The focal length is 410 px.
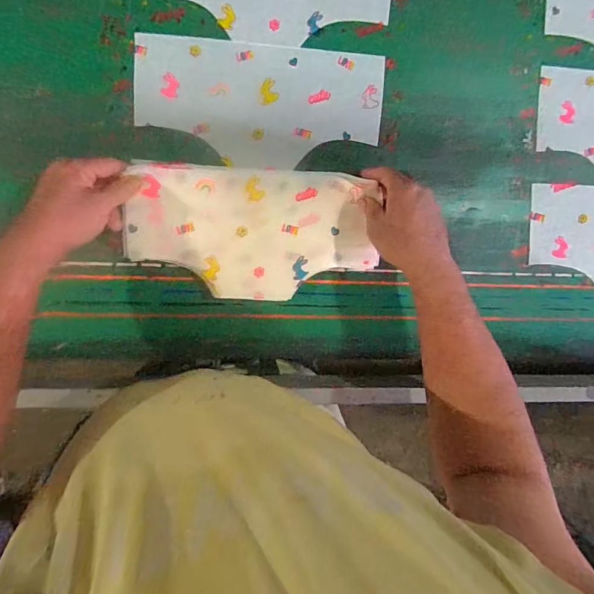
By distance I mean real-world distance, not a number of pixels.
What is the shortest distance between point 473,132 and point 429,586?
492 millimetres

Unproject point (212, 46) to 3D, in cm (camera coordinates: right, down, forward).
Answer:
(-10.4, -31.2, 47.9)

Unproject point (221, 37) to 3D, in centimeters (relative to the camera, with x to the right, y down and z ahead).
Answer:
(-9.3, -32.3, 47.8)

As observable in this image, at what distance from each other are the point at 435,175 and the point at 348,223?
0.139 meters

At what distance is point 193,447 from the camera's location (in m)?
0.342

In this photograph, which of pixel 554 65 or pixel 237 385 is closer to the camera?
pixel 237 385

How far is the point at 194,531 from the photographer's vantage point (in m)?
0.274

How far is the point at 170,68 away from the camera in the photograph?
0.480 m

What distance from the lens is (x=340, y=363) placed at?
0.614 m

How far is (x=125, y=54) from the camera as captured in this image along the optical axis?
477mm

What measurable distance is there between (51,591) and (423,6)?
0.659 metres

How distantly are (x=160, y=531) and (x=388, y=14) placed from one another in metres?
0.586

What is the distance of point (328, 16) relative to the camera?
0.480 metres

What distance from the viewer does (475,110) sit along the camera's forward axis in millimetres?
510

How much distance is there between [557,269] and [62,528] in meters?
0.612

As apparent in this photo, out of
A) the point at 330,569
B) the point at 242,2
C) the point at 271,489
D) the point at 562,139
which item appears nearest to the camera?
the point at 330,569

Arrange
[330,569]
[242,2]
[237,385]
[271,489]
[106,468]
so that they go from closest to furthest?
[330,569]
[271,489]
[106,468]
[237,385]
[242,2]

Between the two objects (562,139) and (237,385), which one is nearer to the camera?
(237,385)

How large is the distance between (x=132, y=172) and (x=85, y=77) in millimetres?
139

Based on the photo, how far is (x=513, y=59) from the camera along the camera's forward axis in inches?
19.97

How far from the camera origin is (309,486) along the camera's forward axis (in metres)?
0.300

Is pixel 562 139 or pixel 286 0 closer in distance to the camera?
pixel 286 0

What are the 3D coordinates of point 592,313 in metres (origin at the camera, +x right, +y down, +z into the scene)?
(0.422, 0.020, 0.577)
